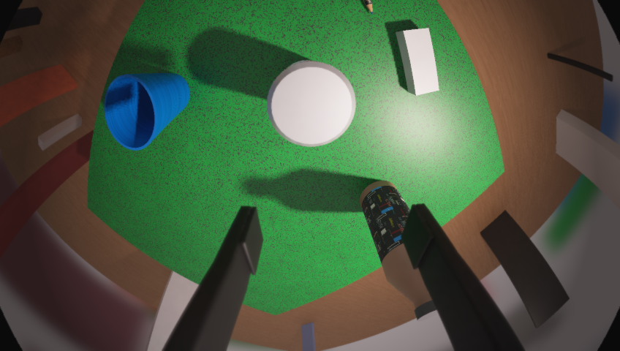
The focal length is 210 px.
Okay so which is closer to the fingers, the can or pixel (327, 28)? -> The can
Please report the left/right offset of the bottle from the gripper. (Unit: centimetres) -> Right by 8.6cm
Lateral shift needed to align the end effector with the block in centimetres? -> Right by 12.3cm
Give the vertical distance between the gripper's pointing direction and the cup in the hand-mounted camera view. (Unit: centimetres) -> Up by 4.0cm
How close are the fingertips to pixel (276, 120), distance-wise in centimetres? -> Around 9.2cm
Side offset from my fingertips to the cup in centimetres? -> Left by 23.5cm
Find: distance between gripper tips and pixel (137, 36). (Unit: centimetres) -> Around 35.2cm
